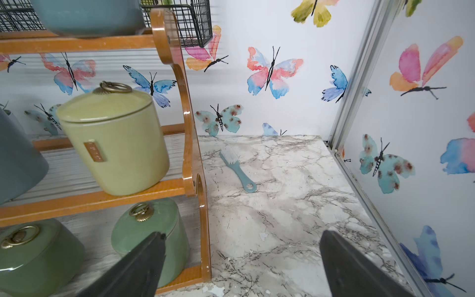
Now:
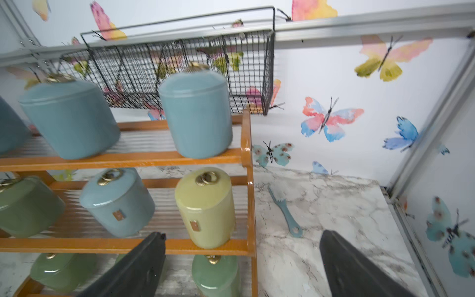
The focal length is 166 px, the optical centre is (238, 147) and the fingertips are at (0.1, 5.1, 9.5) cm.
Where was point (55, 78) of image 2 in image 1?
out of view
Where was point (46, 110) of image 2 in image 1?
out of view
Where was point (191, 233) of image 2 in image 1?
[92, 167]
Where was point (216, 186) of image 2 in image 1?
[127, 96]
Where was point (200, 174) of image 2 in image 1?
[101, 83]
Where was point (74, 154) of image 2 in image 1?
out of view
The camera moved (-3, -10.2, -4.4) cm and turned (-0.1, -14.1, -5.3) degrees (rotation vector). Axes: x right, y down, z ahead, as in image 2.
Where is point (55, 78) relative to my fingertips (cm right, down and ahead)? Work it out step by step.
Match in image 1: out of view, so can't triangulate
Estimated depth ≈ 18.9 cm
Right of the camera ≈ -20.9 cm
Down from the camera ≈ -7.3 cm
From the fingertips = (right, down, depth) - fingertips = (-20.9, -7.3, 18.9) - (0.1, 5.1, 9.5) = (-21.0, -12.4, 9.4) cm
Between the fingers? no
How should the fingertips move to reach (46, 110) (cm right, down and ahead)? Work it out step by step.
Match in image 1: out of view, so can't triangulate
Estimated depth ≈ 17.8 cm
Right of the camera ≈ -20.7 cm
Down from the camera ≈ -3.7 cm
From the fingertips = (right, down, depth) - fingertips = (-20.7, -3.7, 17.8) - (0.1, 5.1, 9.5) = (-20.8, -8.8, 8.3) cm
Between the fingers? no
